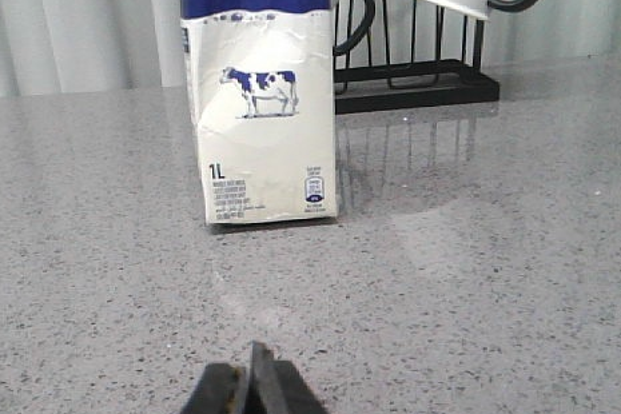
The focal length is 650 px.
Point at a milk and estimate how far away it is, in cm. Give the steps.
Location: (259, 111)
Edge pixels: (188, 94), (333, 94)
Apparent span = 333 - 188 = 145 px
Actual span ≈ 7.4 cm
Depth = focal length * actual span / apparent span = 650 * 7.4 / 145 = 33.2 cm
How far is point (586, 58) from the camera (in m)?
0.703
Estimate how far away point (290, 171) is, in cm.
35.2
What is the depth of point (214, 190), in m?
0.355
